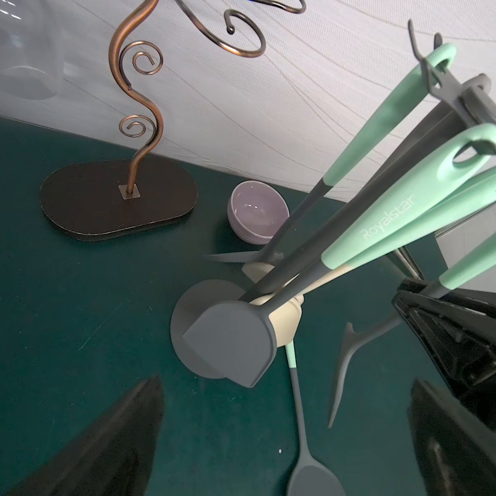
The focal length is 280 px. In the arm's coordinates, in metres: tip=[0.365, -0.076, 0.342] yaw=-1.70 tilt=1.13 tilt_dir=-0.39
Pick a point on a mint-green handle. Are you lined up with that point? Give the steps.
Mint-green handle: pixel (374, 135)
Going straight down, the gripper lands at: (157, 430)
Error right in the picture ≈ 0.036 m
Error up in the picture ≈ 0.116 m
Picture right, in the arm's axes = (cos(yaw), sin(yaw)) = (cos(-1.70), sin(-1.70)) = (-0.129, -0.992)
Picture up, in the arm's axes = (-sin(yaw), cos(yaw)) = (0.992, -0.129)
Move = error right × picture right + error up × picture up = 0.036 × (-0.129, -0.992) + 0.116 × (0.992, -0.129) = (0.110, -0.051) m
Target = tip + move = (0.365, -0.076) + (0.110, -0.051) = (0.475, -0.127) m
Distance to move = √(0.110² + (-0.051)²) = 0.121 m
Lined up (within 0.02 m)? 0.121 ≥ 0.02, so no
